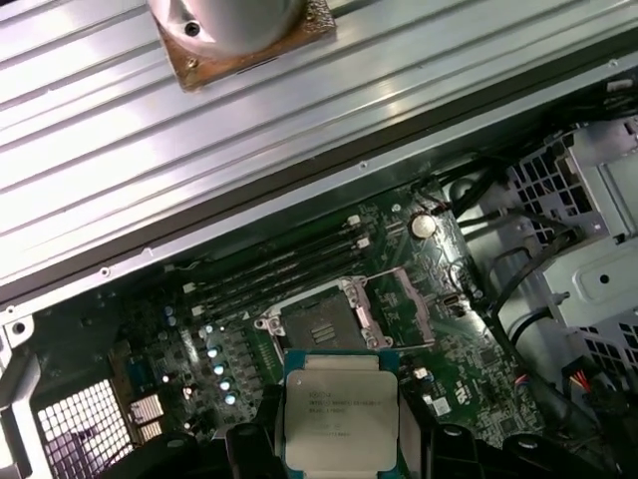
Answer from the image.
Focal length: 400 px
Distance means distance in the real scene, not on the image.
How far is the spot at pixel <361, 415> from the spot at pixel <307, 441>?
around 2.2 cm
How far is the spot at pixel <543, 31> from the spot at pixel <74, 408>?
around 49.9 cm
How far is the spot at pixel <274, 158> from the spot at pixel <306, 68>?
around 9.3 cm
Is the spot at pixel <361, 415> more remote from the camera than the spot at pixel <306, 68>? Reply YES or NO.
NO
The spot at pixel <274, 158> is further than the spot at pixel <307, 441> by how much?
around 22.6 cm
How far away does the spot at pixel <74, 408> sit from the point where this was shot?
around 25.3 cm
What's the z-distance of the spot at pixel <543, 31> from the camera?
around 37.2 cm
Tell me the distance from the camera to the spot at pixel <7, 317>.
around 19.1 cm
